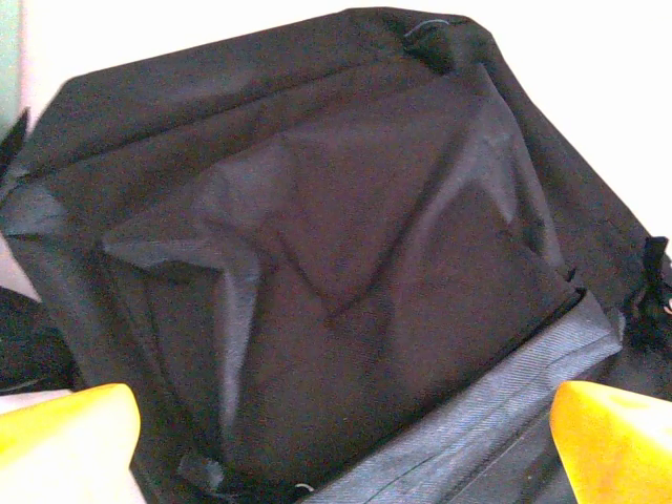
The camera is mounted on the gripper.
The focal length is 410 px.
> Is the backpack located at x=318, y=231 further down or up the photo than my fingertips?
In the photo, the backpack located at x=318, y=231 appears further up.
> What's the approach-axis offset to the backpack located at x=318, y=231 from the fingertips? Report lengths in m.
The backpack located at x=318, y=231 is 0.121m ahead.
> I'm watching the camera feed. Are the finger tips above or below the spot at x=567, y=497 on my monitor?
In the image, the finger tips are above the spot at x=567, y=497.
